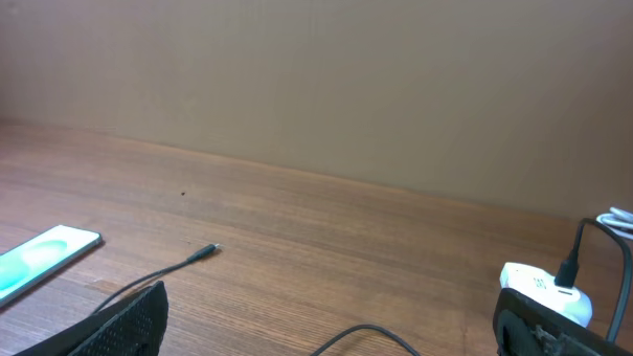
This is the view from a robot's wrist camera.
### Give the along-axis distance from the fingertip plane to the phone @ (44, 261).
0.223 m

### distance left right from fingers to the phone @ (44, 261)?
0.316 m to the left

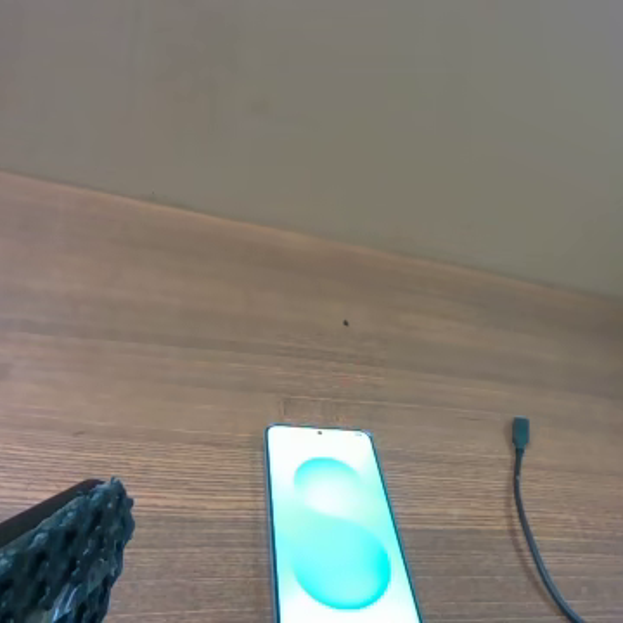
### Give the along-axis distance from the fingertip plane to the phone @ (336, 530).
0.145 m

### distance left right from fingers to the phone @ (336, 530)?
0.027 m to the left

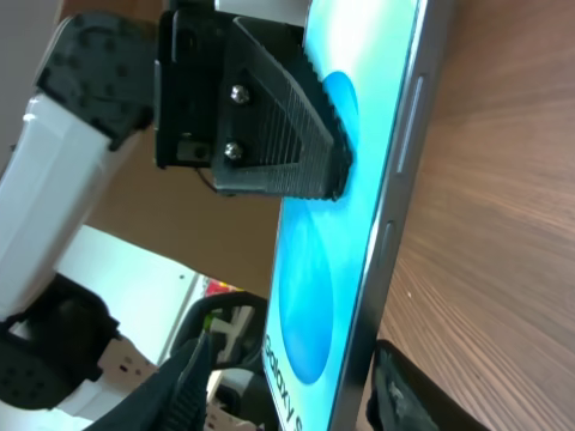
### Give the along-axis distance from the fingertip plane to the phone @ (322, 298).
0.024 m

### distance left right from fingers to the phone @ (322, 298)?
0.010 m to the right

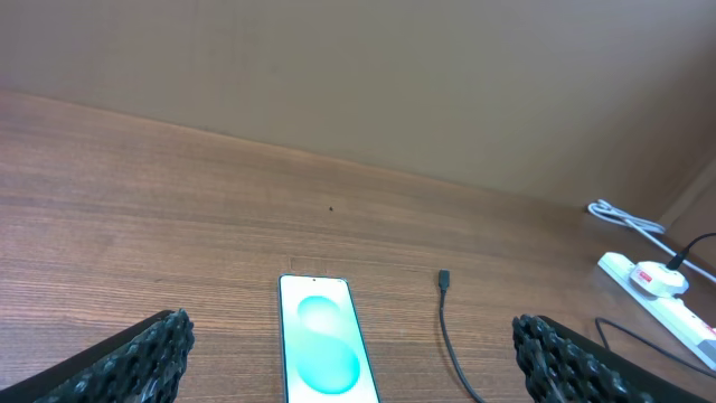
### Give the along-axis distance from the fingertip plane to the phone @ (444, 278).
0.275 m

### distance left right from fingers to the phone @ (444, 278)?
0.102 m to the right

